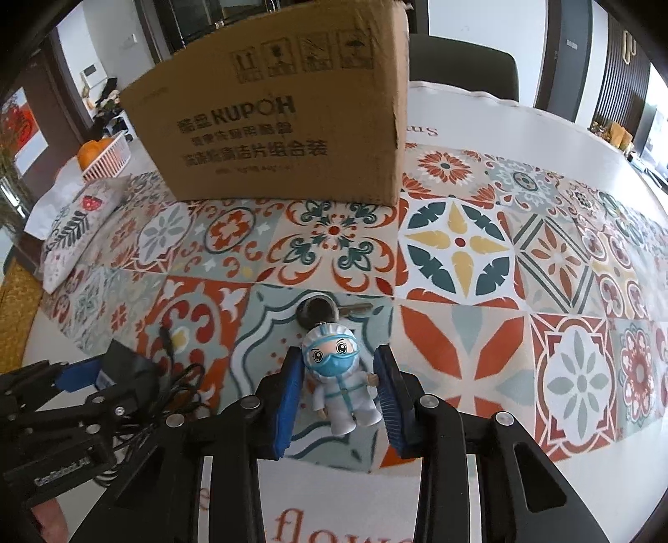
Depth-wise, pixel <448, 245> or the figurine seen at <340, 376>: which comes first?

the figurine seen at <340, 376>

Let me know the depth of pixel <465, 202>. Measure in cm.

about 18.7 cm

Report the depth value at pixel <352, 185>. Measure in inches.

about 7.0 in

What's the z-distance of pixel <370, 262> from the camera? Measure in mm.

about 166 mm

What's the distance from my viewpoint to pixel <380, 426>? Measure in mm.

about 116 mm

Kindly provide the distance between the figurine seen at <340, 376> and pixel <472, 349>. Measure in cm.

about 7.8 cm

